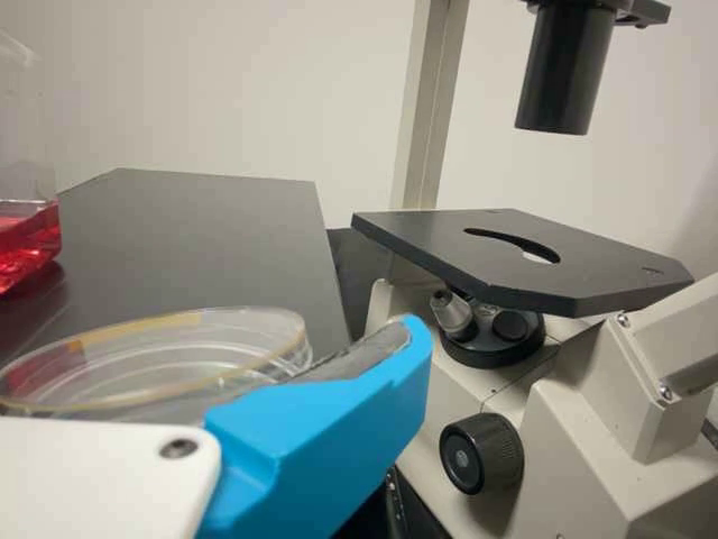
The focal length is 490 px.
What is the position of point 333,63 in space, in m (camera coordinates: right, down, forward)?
(-0.053, -0.417, 1.000)

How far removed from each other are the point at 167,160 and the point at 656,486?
3.352 feet

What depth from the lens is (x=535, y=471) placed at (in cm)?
28.3

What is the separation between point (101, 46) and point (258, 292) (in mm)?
914

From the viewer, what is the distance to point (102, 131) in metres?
1.008

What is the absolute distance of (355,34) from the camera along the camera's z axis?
3.231 ft

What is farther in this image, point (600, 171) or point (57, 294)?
point (600, 171)

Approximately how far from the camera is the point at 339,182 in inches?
42.78

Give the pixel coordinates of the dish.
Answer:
[157,358]

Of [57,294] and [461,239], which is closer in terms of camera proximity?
[57,294]

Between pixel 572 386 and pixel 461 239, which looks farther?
pixel 461 239

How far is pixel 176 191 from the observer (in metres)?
0.523

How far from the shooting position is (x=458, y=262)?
29.2cm

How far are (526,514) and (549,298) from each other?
13.4 cm

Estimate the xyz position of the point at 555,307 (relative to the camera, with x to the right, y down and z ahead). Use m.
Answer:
(0.102, 0.020, 0.257)

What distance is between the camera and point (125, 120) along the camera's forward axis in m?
1.004

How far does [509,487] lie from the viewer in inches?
11.67

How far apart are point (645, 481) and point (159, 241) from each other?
334 mm
